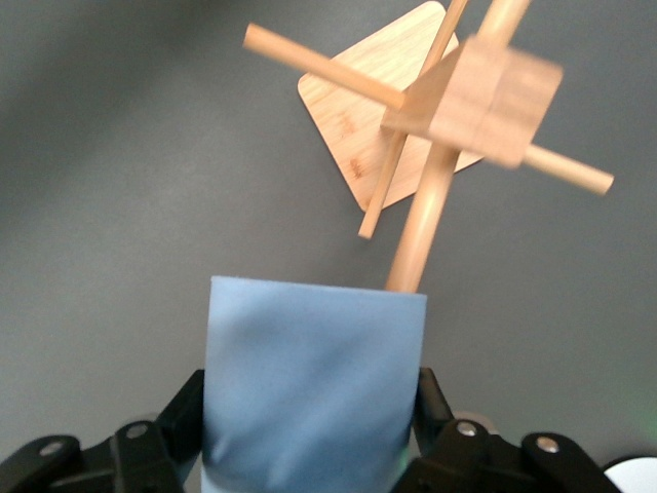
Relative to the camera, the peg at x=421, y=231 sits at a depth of 138 millimeters.
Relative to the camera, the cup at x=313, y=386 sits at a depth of 119 millimeters.
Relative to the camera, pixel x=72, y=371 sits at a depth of 540 millimeters.
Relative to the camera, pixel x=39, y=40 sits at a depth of 419 millimeters.
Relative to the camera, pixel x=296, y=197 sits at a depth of 451 millimeters.
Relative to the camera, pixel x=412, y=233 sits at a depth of 139 millimeters.
